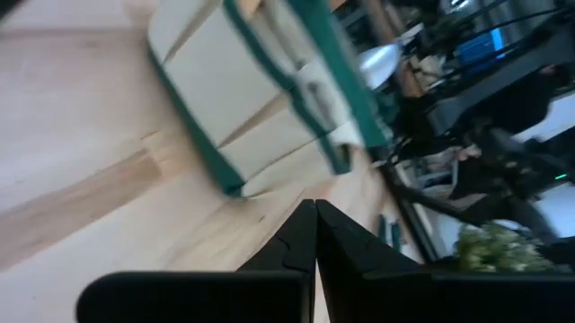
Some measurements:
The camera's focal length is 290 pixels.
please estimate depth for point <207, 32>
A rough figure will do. 0.22 meters
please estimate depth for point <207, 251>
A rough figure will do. 0.25 meters
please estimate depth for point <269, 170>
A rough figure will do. 0.25 meters
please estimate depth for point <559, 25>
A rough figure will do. 0.49 meters
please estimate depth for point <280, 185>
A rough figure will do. 0.26 meters
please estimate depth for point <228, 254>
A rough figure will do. 0.27 meters
